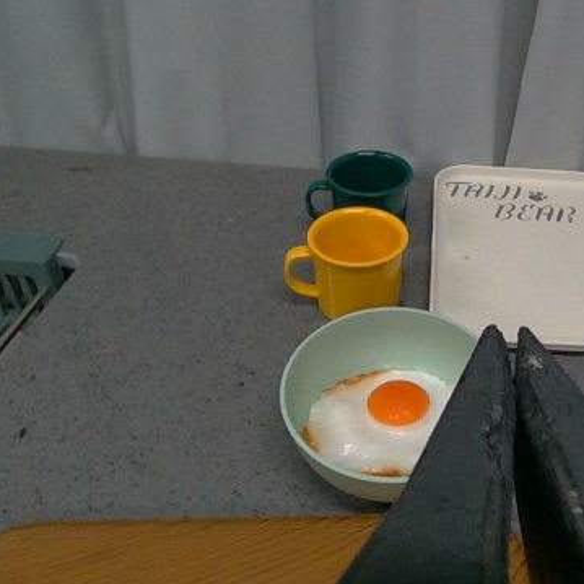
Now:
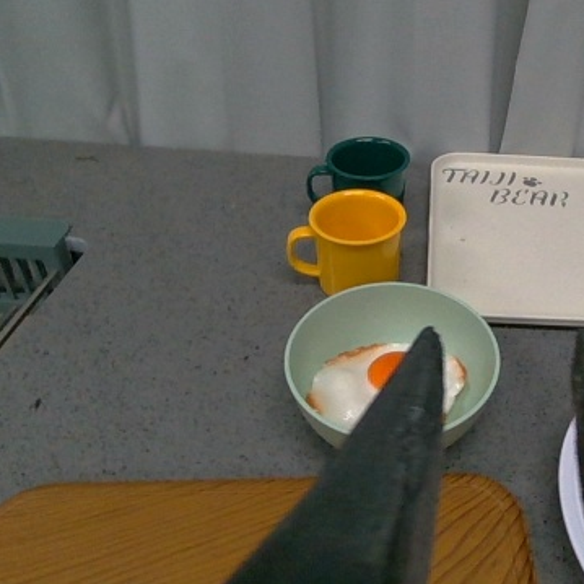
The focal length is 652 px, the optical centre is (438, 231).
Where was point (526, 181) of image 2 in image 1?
[532, 195]
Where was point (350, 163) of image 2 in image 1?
[351, 179]
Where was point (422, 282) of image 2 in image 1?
[424, 304]
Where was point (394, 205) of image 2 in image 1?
[396, 224]
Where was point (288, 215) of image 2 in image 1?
[287, 230]
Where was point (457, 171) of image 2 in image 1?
[461, 185]
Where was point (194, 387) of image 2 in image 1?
[186, 416]
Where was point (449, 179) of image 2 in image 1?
[453, 193]
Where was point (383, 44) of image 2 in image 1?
[385, 54]
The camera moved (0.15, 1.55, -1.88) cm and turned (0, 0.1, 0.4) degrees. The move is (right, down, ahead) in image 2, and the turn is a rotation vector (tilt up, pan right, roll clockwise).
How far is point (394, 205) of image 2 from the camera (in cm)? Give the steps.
Same point in image 1: (396, 224)
Lens distortion: small
Without the rotation = (396, 224) rotated by (0, -0.1, -0.4) degrees = (395, 224)
Parallax in y = 224 - 205 = 19 px
Pixels from centre = 224 - 231 = -7 px
Depth = (focal length * move down - pixels from centre * move ahead) / parallax = (652 * 1.55 - (-7) * (-1.88)) / 19 = (1010.6 - 13.16) / 19 = 997.44 / 19 = 52.5 cm
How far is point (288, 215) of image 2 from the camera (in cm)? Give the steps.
Same point in image 1: (287, 230)
Lens distortion: small
Without the rotation = (287, 230) rotated by (0, -0.1, -0.4) degrees = (286, 231)
Parallax in y = 231 - 215 = 16 px
Pixels from centre = 231 - 231 = 0 px
Depth = (focal length * move down - pixels from centre * move ahead) / parallax = (652 * 1.55 - 0 * (-1.88)) / 16 = (1010.6 - 0) / 16 = 1010.6 / 16 = 63.2 cm
